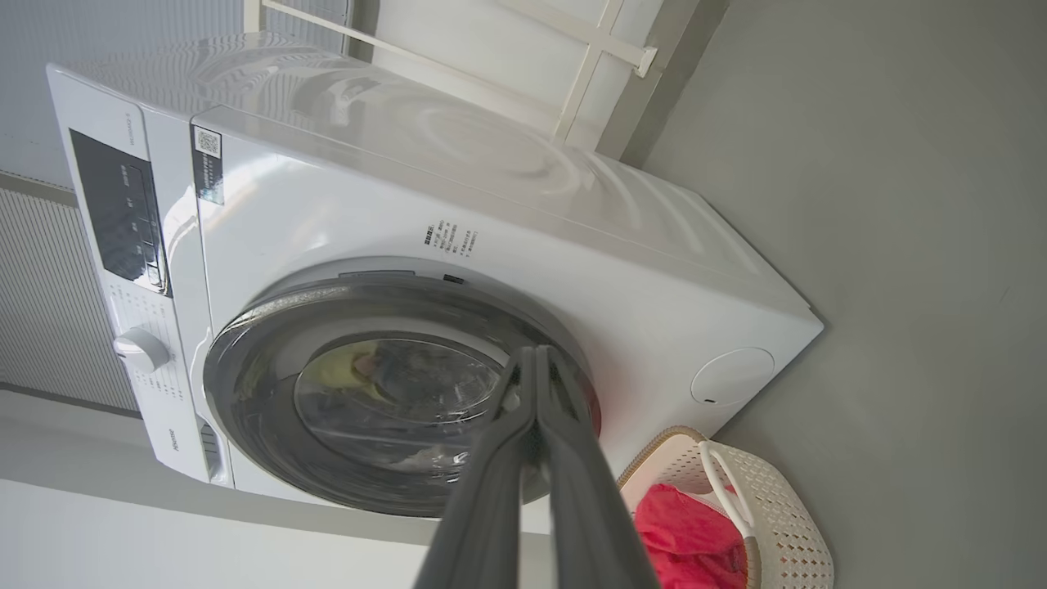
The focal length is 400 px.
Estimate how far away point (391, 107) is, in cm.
48.6
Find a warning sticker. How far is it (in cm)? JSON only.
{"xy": [448, 236], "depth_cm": 36.6}
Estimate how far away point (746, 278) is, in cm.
48.8
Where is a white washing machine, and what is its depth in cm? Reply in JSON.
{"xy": [350, 236], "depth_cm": 36.2}
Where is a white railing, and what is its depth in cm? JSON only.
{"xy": [590, 33], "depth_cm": 94.9}
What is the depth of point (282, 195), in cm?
33.7
